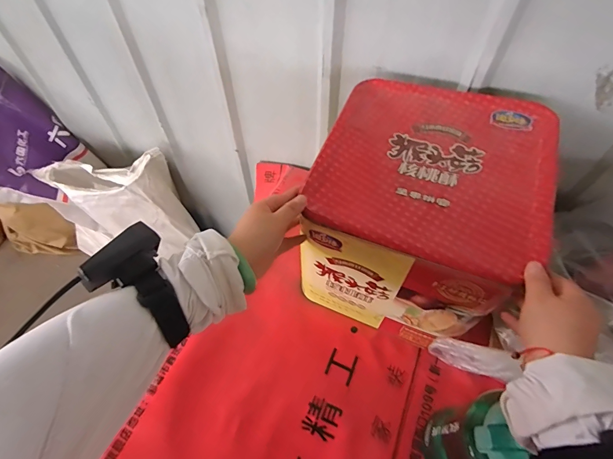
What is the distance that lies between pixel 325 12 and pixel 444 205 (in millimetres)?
345

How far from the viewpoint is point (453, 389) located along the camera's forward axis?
21.22 inches

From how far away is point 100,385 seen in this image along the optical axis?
0.252m

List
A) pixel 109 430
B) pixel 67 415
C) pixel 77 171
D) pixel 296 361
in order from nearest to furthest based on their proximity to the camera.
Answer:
pixel 67 415 < pixel 109 430 < pixel 296 361 < pixel 77 171

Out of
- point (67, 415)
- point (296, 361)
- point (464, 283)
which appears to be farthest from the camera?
point (296, 361)

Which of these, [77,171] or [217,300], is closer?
[217,300]

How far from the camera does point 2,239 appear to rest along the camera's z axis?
1.737m

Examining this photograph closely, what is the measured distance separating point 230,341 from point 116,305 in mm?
350

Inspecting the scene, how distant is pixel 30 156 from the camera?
112.8 centimetres

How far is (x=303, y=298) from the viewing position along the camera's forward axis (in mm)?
638

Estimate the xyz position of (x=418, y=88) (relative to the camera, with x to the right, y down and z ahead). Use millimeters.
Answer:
(161, -203, 512)

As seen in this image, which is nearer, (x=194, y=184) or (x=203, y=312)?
(x=203, y=312)

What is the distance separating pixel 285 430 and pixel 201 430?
12.4 cm

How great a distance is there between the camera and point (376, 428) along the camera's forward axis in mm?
519

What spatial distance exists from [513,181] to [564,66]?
7.81 inches

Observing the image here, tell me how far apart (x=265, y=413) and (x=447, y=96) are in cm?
53.2

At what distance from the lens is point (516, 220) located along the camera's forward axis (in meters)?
0.390

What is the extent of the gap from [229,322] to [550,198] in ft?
1.631

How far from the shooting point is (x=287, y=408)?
536 millimetres

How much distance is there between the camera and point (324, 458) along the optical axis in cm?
50.0

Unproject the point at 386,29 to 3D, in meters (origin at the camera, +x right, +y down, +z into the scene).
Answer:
(0.115, -0.290, 0.514)

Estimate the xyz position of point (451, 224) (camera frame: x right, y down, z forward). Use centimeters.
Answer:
(15.9, -0.5, 39.4)

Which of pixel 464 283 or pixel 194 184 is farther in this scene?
pixel 194 184
